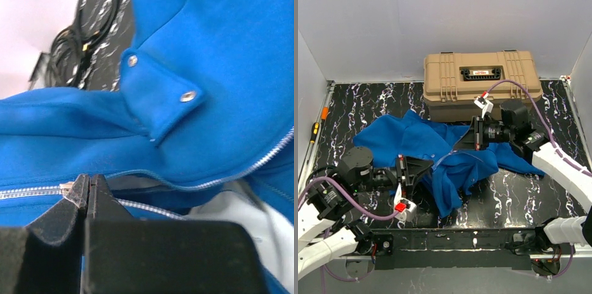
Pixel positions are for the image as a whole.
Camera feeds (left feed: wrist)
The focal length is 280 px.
Q: Please tell me the depth of the snap near (186,96) as seen from the camera.
A: 24.4 centimetres
Q: What's the depth of the jacket near (229,50) in this frame?
A: 25.3 centimetres
Q: Depth-wise, the spot at pixel (50,181) or the spot at pixel (129,179): which comes first?
A: the spot at pixel (50,181)
Q: What's the z-distance of the spot at pixel (266,237) from the camera?
A: 26.0 centimetres
Q: Estimate how far from the lens the spot at pixel (39,122) is.
A: 20.4 centimetres
Q: distance camera the spot at pixel (116,202)
A: 9.9 centimetres
Q: What's the camera's distance to the spot at pixel (77,130)?
A: 22.2 centimetres
